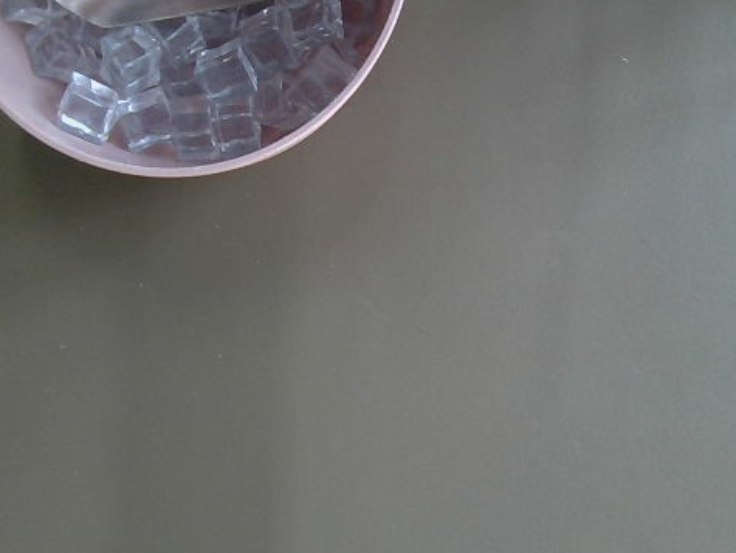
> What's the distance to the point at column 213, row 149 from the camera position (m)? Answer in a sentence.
That's 0.337 m.
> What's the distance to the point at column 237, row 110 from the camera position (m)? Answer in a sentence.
That's 0.335 m.
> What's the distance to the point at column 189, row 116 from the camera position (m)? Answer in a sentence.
That's 0.339 m.
